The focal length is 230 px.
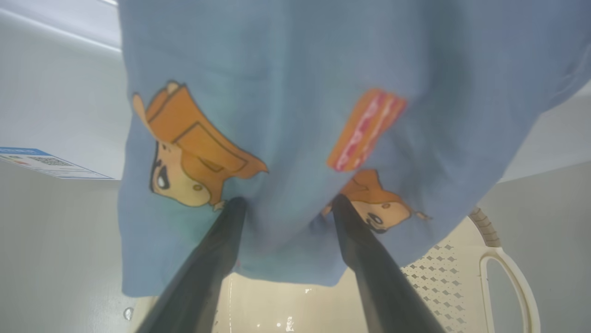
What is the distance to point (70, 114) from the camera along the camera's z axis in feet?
0.452

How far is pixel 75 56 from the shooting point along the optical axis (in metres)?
0.096

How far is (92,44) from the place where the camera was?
0.302 feet

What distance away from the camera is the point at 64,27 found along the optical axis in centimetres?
8.3

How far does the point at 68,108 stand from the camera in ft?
0.440

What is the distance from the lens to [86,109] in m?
0.134

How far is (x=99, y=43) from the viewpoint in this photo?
0.092 meters

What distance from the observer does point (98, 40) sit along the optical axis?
0.091 m

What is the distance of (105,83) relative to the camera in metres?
0.114
